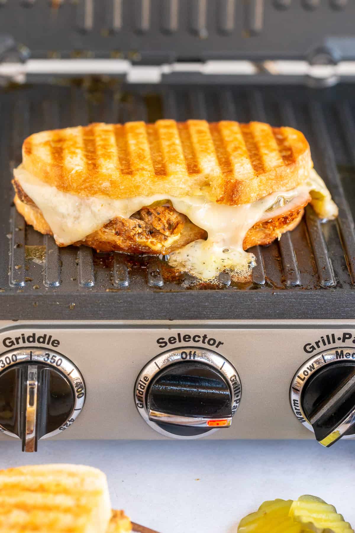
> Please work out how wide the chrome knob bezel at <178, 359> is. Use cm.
4.8 cm
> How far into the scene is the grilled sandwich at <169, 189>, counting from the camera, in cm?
45.0 cm
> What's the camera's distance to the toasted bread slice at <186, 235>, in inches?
18.1 in
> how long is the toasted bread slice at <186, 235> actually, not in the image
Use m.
0.127 m
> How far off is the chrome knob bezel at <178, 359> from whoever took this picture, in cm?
43.3 cm
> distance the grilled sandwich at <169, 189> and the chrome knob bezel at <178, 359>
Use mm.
79 mm
